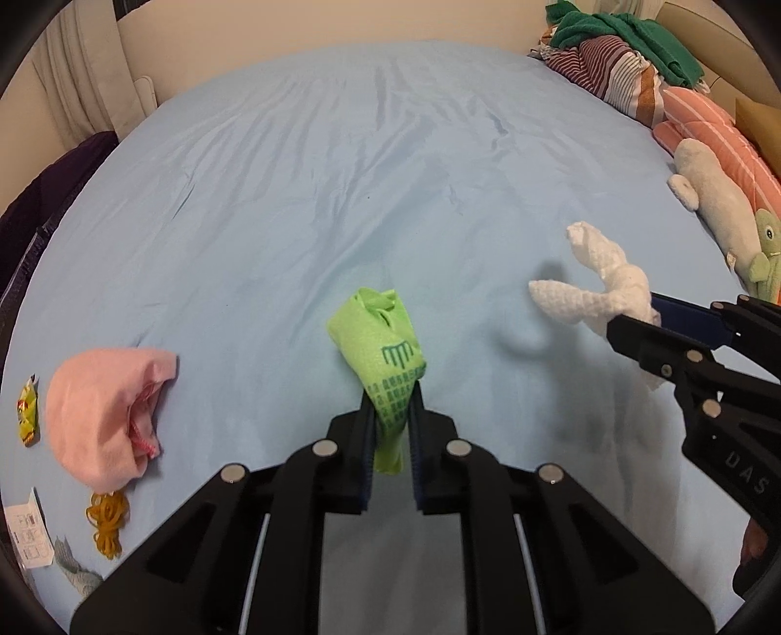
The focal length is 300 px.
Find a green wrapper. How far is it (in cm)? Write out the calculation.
Position in the image: (379, 349)
Opposite edges: (362, 386), (426, 364)
Size in the image = sqrt((426 - 362)^2 + (386 - 364)^2) = 68 px
Actual size: about 2.4 cm
Distance from the camera = focal length * actual size / size in the image = 300 * 2.4 / 68 = 10.6 cm
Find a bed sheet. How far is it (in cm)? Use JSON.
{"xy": [342, 205], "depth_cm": 24.4}
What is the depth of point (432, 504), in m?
0.06
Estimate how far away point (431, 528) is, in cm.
13.3
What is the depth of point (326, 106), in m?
0.36
